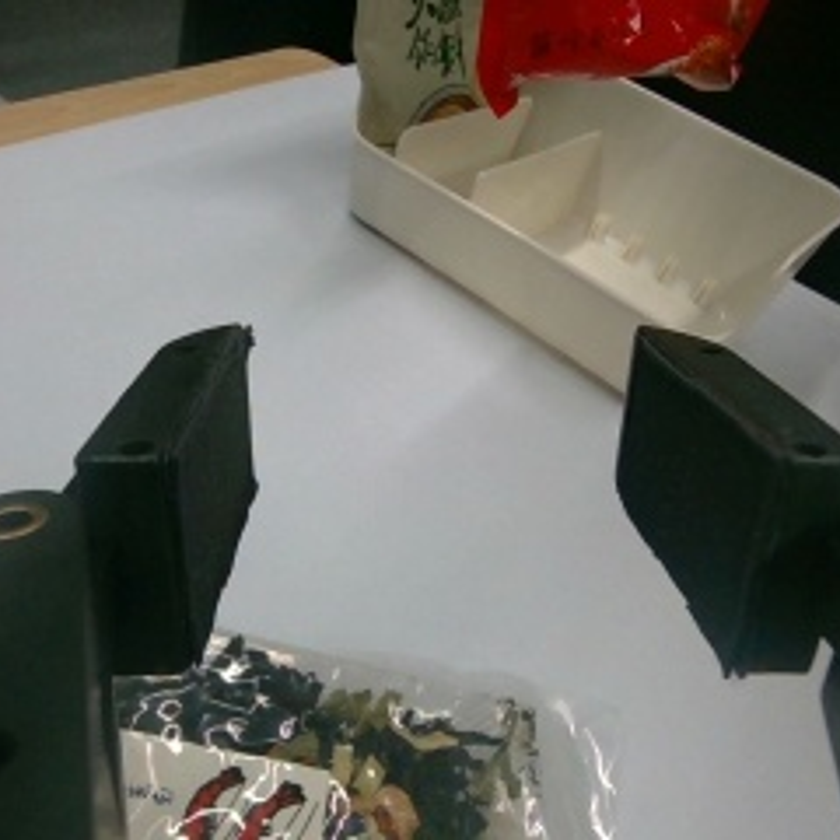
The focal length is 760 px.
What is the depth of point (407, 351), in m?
0.361
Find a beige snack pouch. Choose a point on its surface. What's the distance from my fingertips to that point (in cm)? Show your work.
Where the fingertips would meet: at (425, 387), depth ~ 10.8 cm
Beige snack pouch: at (414, 43), depth ~ 37.8 cm
Forward = object depth - fingertip depth = 37.8 - 10.8 = 27.0 cm
Right of the fingertips ~ 0.6 cm
Down from the fingertips ~ -18.4 cm
Distance = sqrt(forward**2 + right**2 + down**2) = sqrt(27.0**2 + 0.6**2 + (-18.4)**2) = 32.7 cm
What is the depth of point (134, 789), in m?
0.182
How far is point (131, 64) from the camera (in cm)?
203.6
